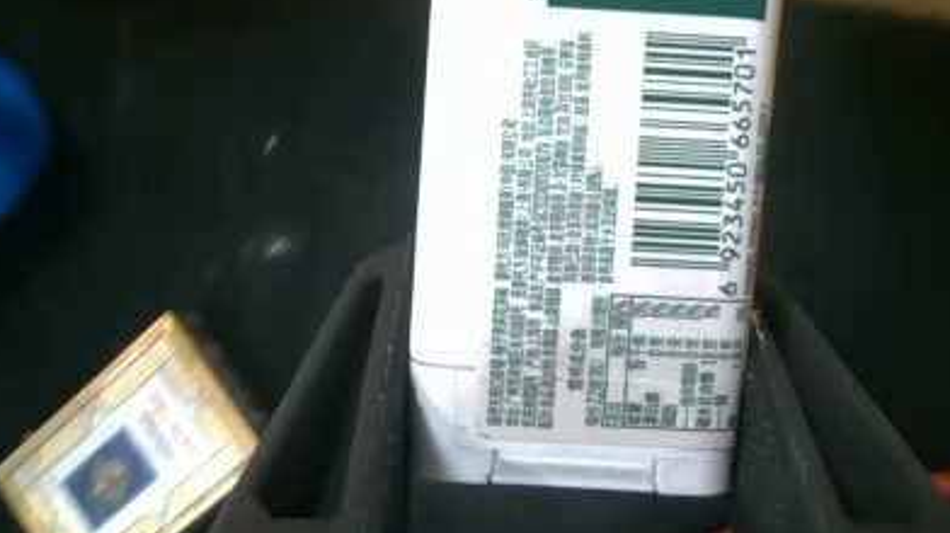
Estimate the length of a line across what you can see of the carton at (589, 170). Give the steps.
Real size ≈ 4.7 cm
Edge pixels: (423, 159), (756, 181)
Apparent size = sqrt((756 - 423)^2 + (181 - 159)^2) = 334 px
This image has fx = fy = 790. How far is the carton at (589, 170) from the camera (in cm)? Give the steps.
Distance from the camera = focal length * real size / apparent size = 790 * 4.7 / 334 = 11.1 cm
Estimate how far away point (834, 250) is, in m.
0.23
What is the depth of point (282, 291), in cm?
27.4
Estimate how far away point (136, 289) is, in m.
0.29
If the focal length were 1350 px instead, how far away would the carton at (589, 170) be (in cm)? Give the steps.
Distance from the camera = focal length * real size / apparent size = 1350 * 4.7 / 334 = 19.0 cm
